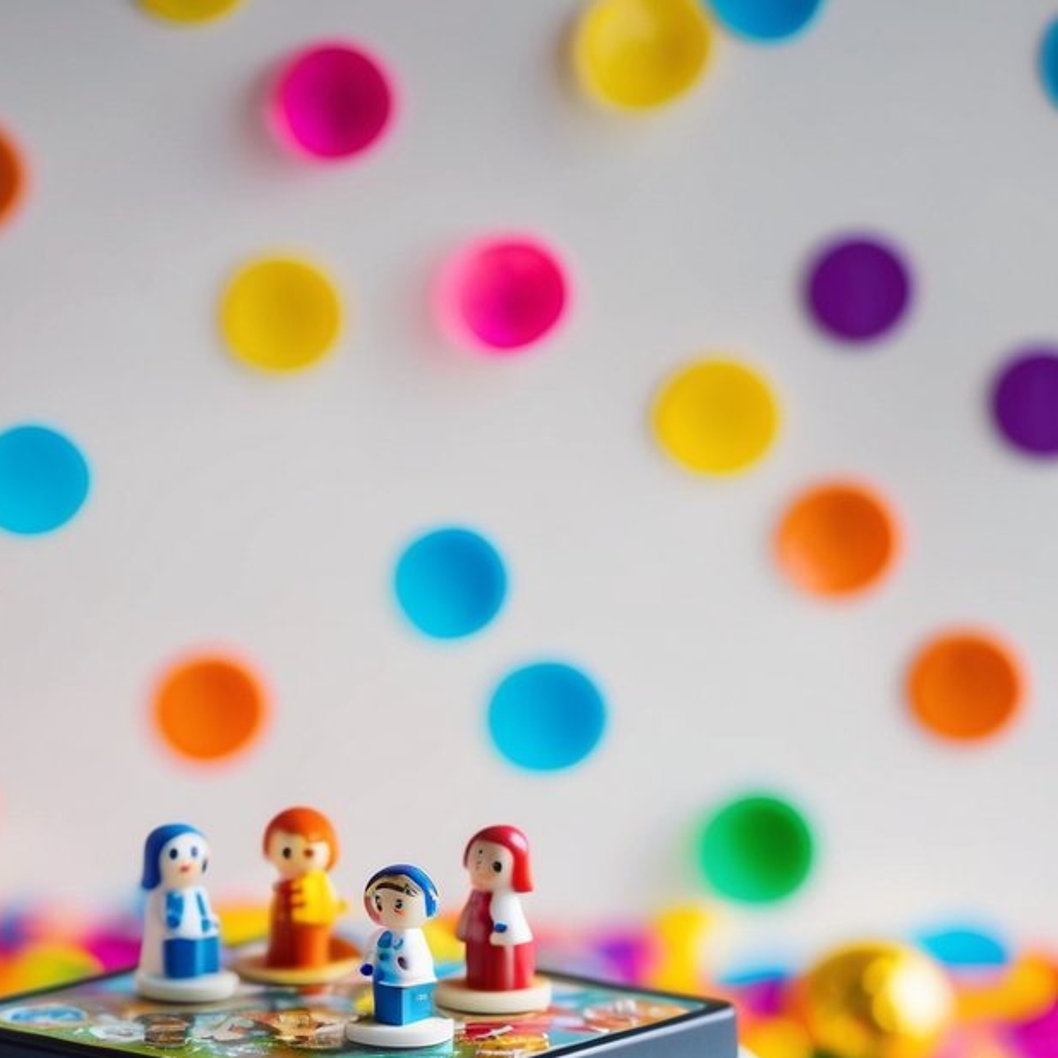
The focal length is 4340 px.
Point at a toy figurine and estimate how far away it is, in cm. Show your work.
Position in the image: (496, 930)
Edges: (494, 1012), (498, 827)
Size in pixels = √((498 - 494)² + (1012 - 827)²) = 185 px
Real size ≈ 3.2 cm
Depth = focal length · real size / size in pixels = 4340 · 3.2 / 185 = 75.1 cm
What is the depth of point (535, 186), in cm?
108.7
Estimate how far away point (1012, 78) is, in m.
1.074
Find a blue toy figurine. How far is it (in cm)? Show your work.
Position in the image: (400, 962)
Edges: (400, 861), (402, 1048)
Size in pixels = √((402 - 400)² + (1048 - 861)²) = 187 px
Real size ≈ 3.1 cm
Depth = focal length · real size / size in pixels = 4340 · 3.1 / 187 = 71.9 cm
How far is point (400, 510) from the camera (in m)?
1.112
